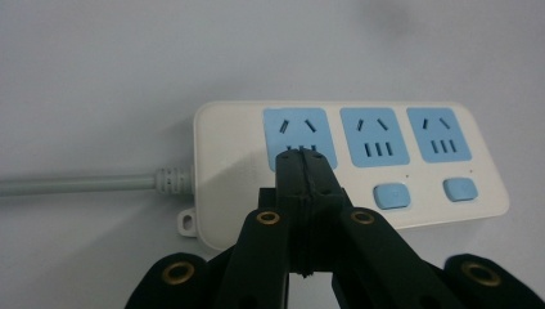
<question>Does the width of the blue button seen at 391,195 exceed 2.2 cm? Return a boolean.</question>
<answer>False</answer>
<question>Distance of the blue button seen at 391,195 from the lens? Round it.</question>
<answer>It's roughly 0.14 m from the lens.</answer>
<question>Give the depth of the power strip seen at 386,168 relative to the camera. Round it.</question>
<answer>Approximately 0.14 m.</answer>
